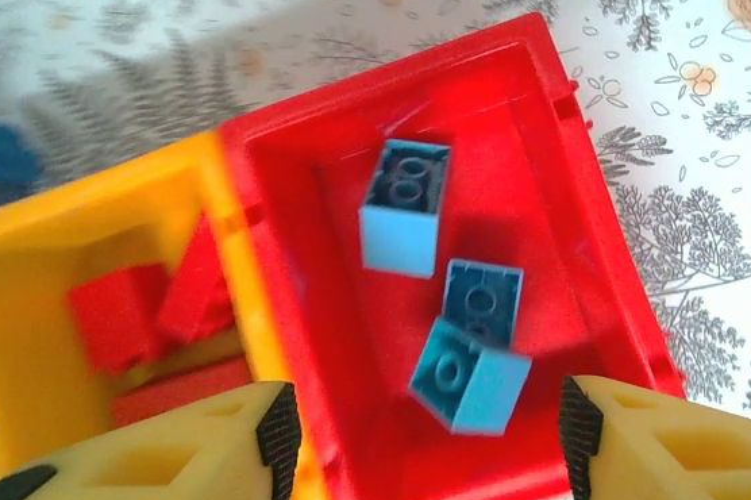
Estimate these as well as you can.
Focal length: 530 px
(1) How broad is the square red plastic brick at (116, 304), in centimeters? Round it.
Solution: 3
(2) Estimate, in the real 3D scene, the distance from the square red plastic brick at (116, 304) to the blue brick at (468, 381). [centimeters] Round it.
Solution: 16
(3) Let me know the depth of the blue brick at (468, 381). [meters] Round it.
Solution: 0.20
